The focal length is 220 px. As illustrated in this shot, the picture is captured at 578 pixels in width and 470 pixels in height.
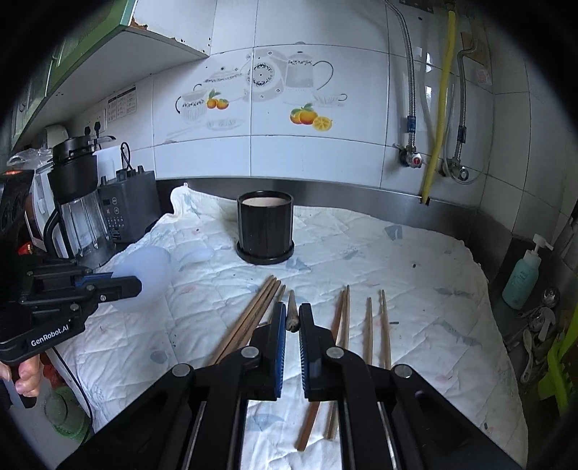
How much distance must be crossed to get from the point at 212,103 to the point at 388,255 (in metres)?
0.575

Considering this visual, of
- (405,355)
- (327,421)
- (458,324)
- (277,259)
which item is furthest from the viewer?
(277,259)

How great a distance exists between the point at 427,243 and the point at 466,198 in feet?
0.683

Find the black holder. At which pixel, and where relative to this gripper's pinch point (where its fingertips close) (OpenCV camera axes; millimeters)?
(265, 225), offset (-43, -77, 245)

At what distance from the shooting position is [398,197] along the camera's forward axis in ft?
1.608

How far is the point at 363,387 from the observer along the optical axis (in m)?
0.059

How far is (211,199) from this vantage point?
566 mm

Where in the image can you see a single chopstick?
(291,313)

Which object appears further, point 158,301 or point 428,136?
point 428,136

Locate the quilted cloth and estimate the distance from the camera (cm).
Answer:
[415,289], 34.2 cm

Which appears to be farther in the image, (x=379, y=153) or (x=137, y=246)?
(x=379, y=153)

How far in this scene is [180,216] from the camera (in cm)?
57.1

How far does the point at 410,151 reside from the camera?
42.0cm

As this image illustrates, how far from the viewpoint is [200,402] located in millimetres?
62

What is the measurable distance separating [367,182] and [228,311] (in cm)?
43.7

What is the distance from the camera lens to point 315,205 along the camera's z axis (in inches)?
21.23

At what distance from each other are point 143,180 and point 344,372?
1.990 ft

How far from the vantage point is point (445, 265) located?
39.5 centimetres

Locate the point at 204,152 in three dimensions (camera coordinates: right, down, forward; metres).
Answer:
(-0.239, -0.270, 0.540)

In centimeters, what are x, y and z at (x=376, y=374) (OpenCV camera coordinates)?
(3.2, 4.6, 6.8)
